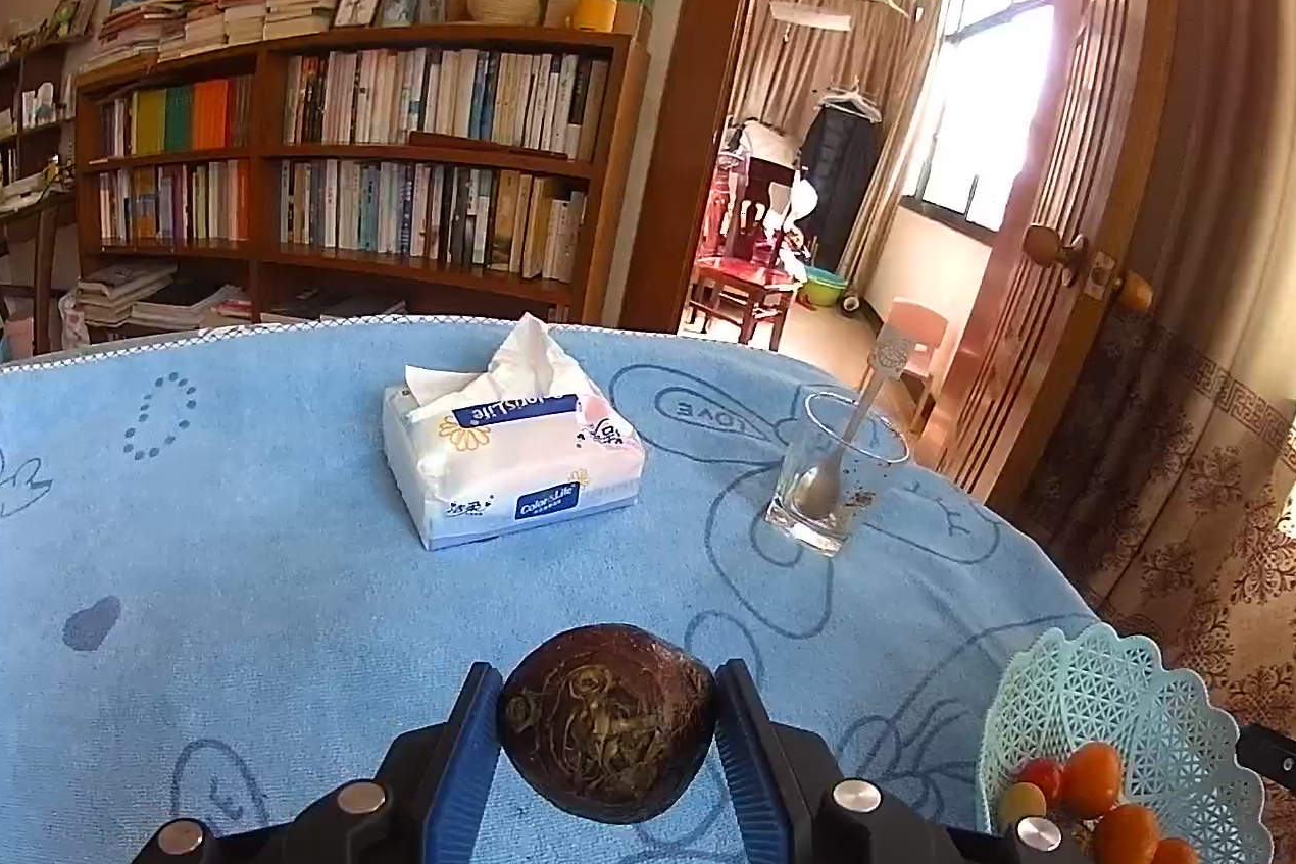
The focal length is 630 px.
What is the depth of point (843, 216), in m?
3.978
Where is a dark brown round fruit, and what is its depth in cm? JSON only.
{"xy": [610, 722], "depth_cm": 10.3}
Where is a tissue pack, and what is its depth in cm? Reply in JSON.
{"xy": [513, 457], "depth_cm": 30.6}
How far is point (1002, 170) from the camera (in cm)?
241.3
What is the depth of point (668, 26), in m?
1.007
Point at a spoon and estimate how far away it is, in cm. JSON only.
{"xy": [830, 477], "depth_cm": 33.9}
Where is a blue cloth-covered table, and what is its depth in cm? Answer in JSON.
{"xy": [207, 579], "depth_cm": 25.6}
